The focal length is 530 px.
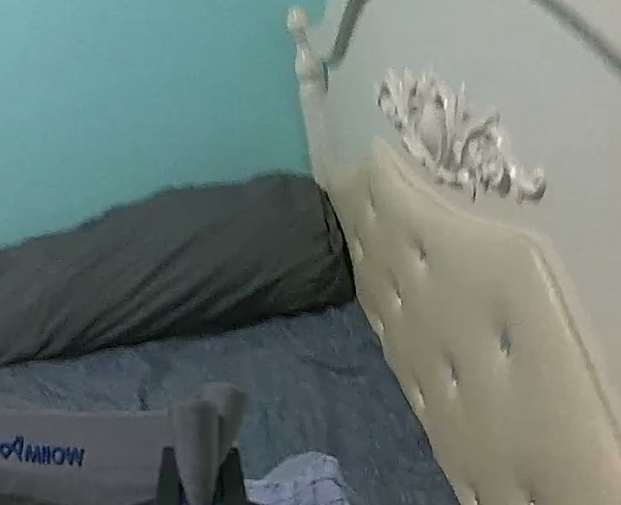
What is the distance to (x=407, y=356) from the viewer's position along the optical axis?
2.373ft

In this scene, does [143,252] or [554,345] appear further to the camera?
[143,252]

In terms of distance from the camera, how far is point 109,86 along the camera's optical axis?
45.46 inches

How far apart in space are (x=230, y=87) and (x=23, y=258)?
63.1 centimetres

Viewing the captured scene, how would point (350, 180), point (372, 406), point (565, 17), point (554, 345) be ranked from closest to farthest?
point (565, 17) < point (554, 345) < point (372, 406) < point (350, 180)

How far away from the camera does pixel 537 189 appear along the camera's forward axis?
0.364 m

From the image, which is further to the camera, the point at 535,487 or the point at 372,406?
the point at 372,406

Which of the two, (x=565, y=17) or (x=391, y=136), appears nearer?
(x=565, y=17)

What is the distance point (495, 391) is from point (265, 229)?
0.607 m

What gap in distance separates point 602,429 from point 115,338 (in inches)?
34.98

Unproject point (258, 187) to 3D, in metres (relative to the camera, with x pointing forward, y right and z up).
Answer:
(1.053, -0.101, 0.132)

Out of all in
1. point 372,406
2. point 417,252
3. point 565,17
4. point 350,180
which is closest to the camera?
point 565,17

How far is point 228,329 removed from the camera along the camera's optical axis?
997mm

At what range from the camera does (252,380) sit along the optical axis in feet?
2.779

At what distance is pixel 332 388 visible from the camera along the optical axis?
790 mm

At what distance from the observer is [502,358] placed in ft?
1.433

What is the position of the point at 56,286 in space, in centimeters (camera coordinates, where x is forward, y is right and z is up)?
(97.3, -51.0, -6.0)

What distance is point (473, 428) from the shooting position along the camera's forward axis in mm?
505

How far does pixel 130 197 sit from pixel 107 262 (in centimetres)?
31.7

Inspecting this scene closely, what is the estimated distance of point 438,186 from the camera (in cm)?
55.8

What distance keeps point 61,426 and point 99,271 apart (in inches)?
35.55

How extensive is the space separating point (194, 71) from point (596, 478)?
115.4cm

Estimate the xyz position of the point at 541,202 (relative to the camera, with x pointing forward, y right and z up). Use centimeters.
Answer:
(36.4, 17.3, 4.1)
